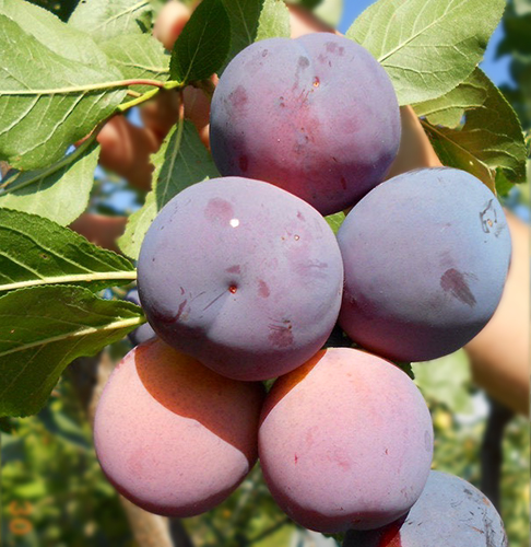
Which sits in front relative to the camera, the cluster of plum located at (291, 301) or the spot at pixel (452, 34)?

I'd say the cluster of plum located at (291, 301).

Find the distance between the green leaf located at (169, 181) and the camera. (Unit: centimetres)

About 33.1 cm.

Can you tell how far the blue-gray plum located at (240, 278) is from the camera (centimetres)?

The depth is 27.0 cm.

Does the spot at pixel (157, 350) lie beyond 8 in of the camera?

yes

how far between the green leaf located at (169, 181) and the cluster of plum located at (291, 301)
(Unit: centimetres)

My estimate is 7.8 cm.

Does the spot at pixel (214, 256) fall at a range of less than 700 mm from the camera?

yes

